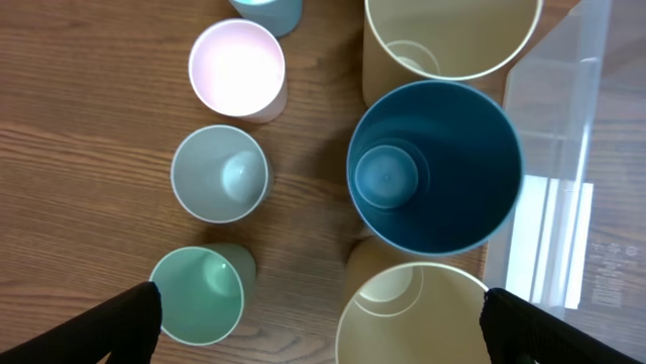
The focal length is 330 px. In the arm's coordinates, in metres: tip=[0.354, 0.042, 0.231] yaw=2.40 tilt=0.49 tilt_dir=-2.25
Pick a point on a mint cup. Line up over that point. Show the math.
Mint cup: pixel (203, 276)
Spot straight below the gripper: (331, 225)
Gap right in the picture ≈ -0.129 m
Gap up in the picture ≈ -0.053 m
Picture right, in the arm's axes = (cos(yaw), sin(yaw)) = (cos(2.40), sin(2.40)) = (-0.737, 0.675)
Picture up, in the arm's axes = (-sin(yaw), cos(yaw)) = (-0.675, -0.737)
Move = gap right × picture right + gap up × picture up = -0.129 × (-0.737, 0.675) + (-0.053) × (-0.675, -0.737) = (0.131, -0.048) m
New position = tip + move = (0.354, 0.042) + (0.131, -0.048) = (0.485, -0.006) m
Distance to move = √(0.131² + (-0.048)²) = 0.140 m
Lined up to begin with (within 0.02 m)? 0.140 ≥ 0.02, so no
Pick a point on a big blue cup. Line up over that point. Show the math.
Big blue cup: pixel (436, 158)
Spot straight below the gripper: (331, 225)
Gap right in the picture ≈ 0.090 m
Gap up in the picture ≈ 0.062 m
Picture right, in the arm's axes = (cos(yaw), sin(yaw)) = (cos(2.40), sin(2.40)) = (-0.737, 0.675)
Picture up, in the arm's axes = (-sin(yaw), cos(yaw)) = (-0.675, -0.737)
Move = gap right × picture right + gap up × picture up = 0.090 × (-0.737, 0.675) + 0.062 × (-0.675, -0.737) = (-0.108, 0.015) m
New position = tip + move = (0.354, 0.042) + (-0.108, 0.015) = (0.246, 0.057) m
Distance to move = √((-0.108)² + 0.015²) = 0.109 m
Lined up to begin with (within 0.02 m)? 0.109 ≥ 0.02, so no
